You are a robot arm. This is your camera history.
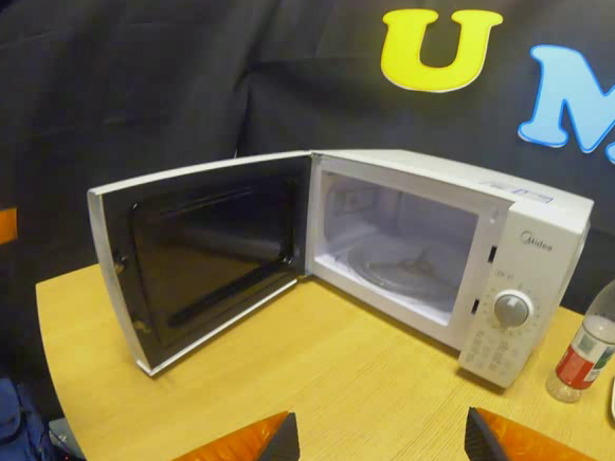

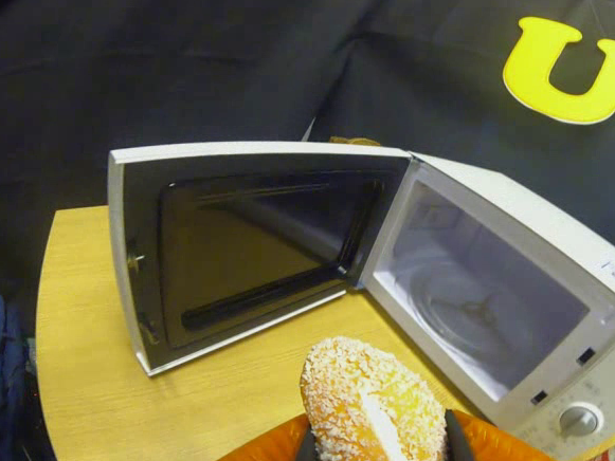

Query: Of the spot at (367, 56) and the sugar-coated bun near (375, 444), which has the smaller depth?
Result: sugar-coated bun near (375, 444)
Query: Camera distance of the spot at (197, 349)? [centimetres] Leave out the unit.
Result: 32.0
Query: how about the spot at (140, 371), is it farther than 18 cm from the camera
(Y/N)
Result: Y
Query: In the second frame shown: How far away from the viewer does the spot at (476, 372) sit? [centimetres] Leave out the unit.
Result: 32.9
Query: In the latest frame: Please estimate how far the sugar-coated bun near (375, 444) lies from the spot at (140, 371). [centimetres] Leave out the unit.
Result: 29.4
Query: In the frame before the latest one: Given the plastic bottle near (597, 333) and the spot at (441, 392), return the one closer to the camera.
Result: plastic bottle near (597, 333)
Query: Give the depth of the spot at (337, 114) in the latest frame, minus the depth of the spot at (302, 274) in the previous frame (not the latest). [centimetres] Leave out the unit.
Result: 44.8
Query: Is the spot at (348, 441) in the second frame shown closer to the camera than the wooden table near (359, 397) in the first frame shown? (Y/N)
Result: Y
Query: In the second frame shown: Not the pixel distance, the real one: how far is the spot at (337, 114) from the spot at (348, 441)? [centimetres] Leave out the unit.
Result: 104.5
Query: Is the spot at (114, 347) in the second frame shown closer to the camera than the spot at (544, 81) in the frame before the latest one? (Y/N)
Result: Y
